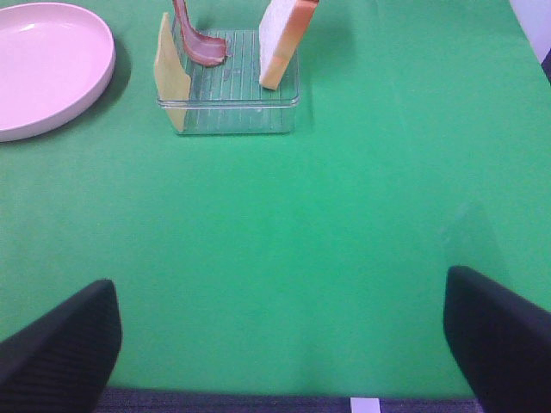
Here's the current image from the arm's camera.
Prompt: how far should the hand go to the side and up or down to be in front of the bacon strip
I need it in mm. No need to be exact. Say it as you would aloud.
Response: Seventy-five millimetres to the left / forty-six millimetres up.

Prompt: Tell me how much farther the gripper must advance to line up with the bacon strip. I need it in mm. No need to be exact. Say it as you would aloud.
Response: Four hundred twenty-seven millimetres.

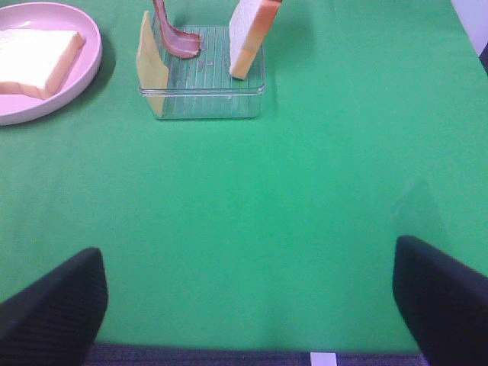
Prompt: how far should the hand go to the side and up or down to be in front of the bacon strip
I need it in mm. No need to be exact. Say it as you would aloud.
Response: Seventy-five millimetres to the left / forty-six millimetres up.

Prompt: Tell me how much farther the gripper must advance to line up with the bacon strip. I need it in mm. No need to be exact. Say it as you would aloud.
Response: Four hundred twenty-seven millimetres.

